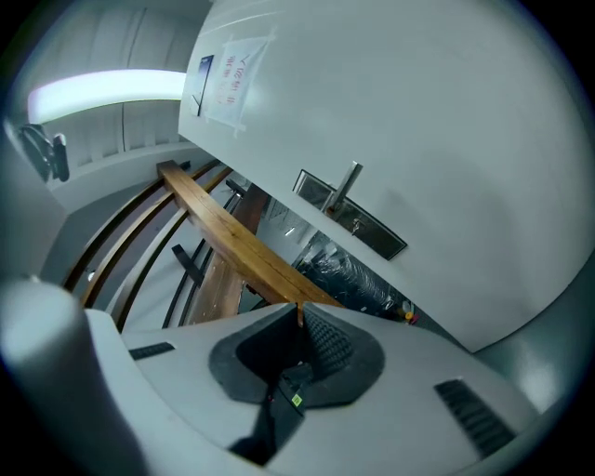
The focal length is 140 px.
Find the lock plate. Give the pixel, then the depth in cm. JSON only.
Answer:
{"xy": [359, 218], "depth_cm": 35.4}

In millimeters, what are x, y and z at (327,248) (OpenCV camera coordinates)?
(240, 102, 1150)

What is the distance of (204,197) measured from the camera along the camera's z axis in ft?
2.500

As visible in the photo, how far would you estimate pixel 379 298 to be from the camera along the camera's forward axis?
987 millimetres

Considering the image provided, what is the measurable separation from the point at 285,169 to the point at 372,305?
3.734ft

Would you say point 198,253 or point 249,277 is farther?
point 198,253

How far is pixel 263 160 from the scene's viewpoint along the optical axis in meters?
0.407

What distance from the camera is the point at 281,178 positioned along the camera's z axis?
40.9cm

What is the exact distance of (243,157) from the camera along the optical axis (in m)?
0.438

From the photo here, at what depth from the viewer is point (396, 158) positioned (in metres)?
0.249

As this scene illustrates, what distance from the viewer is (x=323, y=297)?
0.638m

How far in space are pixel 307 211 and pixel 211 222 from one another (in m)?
0.545

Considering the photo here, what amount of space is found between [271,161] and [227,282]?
59.8 cm

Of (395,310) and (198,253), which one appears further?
(198,253)

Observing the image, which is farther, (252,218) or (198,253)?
(198,253)

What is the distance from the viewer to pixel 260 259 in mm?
644

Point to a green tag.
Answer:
(297, 403)

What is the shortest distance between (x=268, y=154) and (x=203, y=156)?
50.52 inches

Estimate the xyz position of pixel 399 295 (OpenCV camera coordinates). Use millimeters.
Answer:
(895, 525, 1045)
